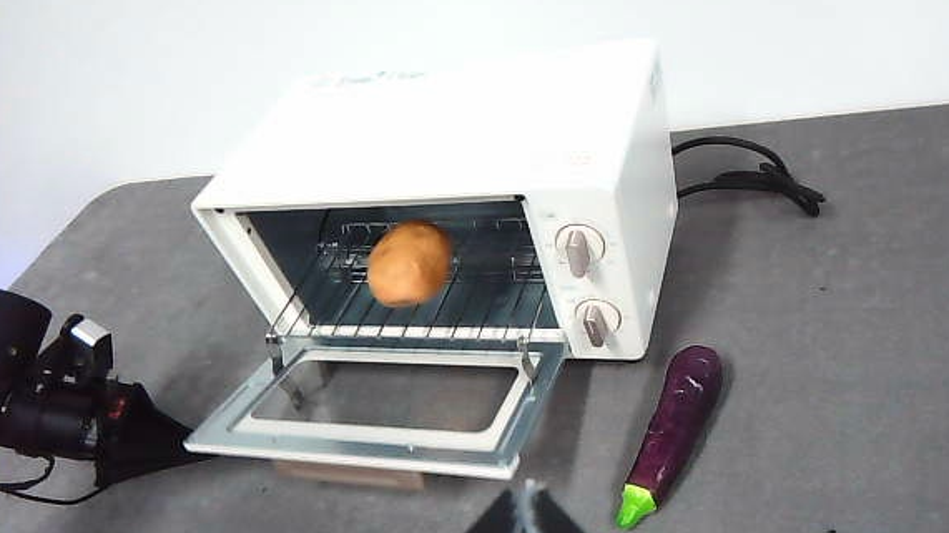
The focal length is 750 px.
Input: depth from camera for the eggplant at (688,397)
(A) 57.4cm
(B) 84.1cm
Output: (A) 57.4cm
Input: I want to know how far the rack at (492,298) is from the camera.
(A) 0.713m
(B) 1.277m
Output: (A) 0.713m
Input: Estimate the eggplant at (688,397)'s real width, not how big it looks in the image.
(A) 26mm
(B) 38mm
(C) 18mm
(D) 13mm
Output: (B) 38mm
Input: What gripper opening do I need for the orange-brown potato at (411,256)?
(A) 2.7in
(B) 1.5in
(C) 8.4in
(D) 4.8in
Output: (A) 2.7in
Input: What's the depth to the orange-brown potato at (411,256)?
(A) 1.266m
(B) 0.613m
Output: (B) 0.613m
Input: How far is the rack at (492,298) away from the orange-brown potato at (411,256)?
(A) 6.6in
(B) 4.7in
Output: (B) 4.7in
